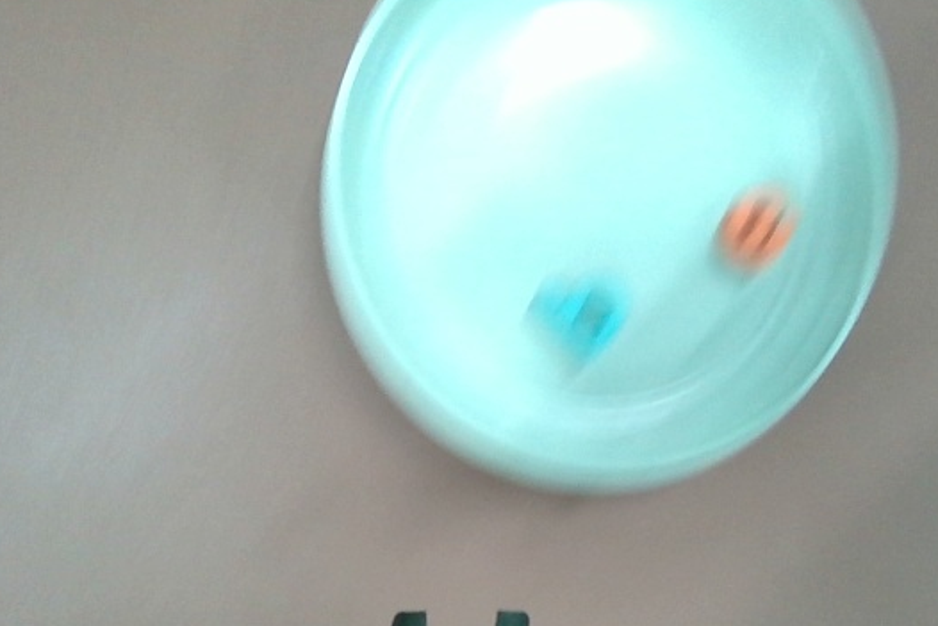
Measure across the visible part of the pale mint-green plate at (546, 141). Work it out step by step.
True size ≈ 19.9 cm
Opposite edges: (325, 232), (887, 232)
Apparent size = 887 - 325 = 562 px
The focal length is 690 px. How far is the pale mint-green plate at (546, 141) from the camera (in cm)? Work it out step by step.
Distance = focal length × true size / apparent size = 690 × 19.9 / 562 = 24.4 cm
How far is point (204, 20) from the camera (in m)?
0.231
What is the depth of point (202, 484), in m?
0.260
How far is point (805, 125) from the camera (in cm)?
25.3
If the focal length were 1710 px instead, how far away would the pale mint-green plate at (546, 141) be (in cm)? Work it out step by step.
Distance = focal length × true size / apparent size = 1710 × 19.9 / 562 = 60.5 cm
